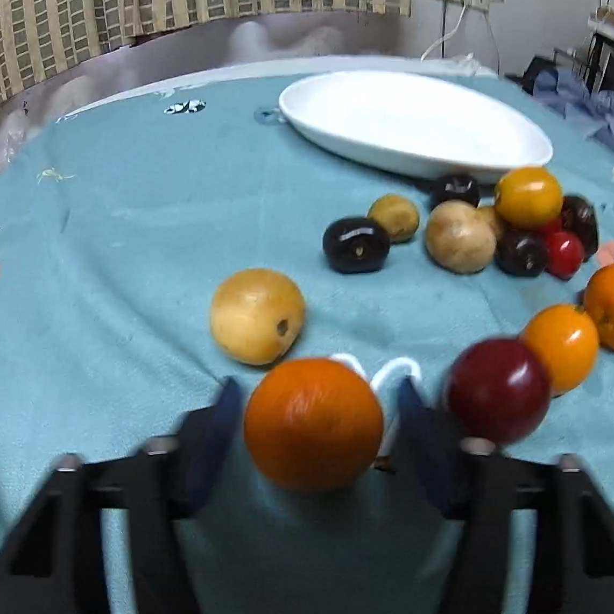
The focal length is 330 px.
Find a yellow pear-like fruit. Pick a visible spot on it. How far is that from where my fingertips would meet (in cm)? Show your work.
Where the fingertips would meet: at (316, 382), depth ≈ 13.1 cm
Yellow pear-like fruit: at (258, 316), depth ≈ 11.6 cm
Forward = object depth − fingertip depth = 11.6 − 13.1 = -1.5 cm
Right of the fingertips ≈ -2.1 cm
Down from the fingertips ≈ -2.8 cm
Total distance = √(forward² + right² + down²) = √((-1.5)² + (-2.1)² + (-2.8)²) = 3.8 cm
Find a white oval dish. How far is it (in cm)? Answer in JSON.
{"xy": [413, 122], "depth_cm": 29.4}
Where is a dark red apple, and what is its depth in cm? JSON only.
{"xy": [498, 392], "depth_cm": 9.2}
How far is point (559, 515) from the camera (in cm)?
4.6
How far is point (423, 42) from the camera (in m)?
0.881
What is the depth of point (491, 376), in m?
0.096
